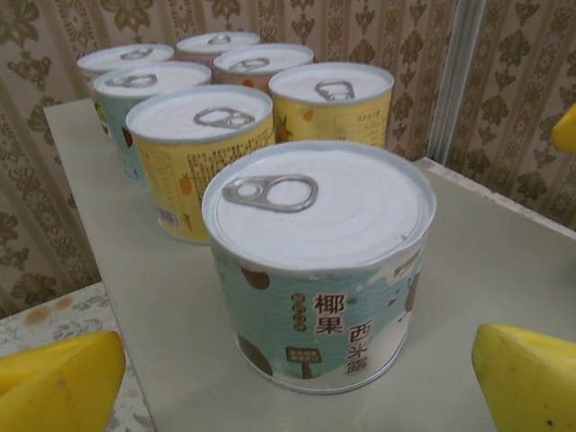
which is deeper the surface at (230, 115) or the surface at (354, 370)
Options: the surface at (354, 370) | the surface at (230, 115)
the surface at (230, 115)
I'd like to know the distance between the surface at (58, 274) and the teal can near (319, 270).
Options: 412 mm | 248 mm | 685 mm
685 mm
How far apart are the surface at (495, 61) and the surface at (230, 115) in real space, point to point?
Options: 838 mm | 1825 mm
838 mm
